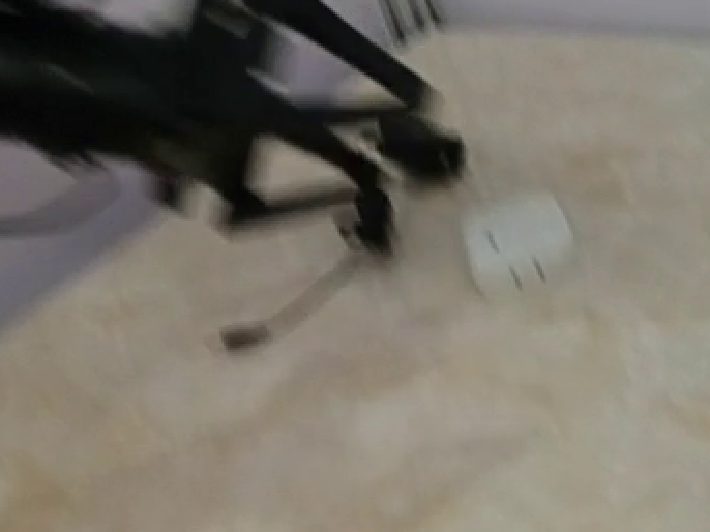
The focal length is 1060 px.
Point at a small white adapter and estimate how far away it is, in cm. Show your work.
Location: (520, 239)
Edge pixels: (469, 254), (570, 232)
Size in the image = √((570 - 469)² + (254 - 232)²) = 103 px
Physical size ≈ 5.5 cm
Distance from the camera = focal length × physical size / size in the image = 1060 × 5.5 / 103 = 56.6 cm
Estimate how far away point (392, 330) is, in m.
0.560
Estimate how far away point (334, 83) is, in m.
0.919
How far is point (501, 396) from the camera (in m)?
0.482
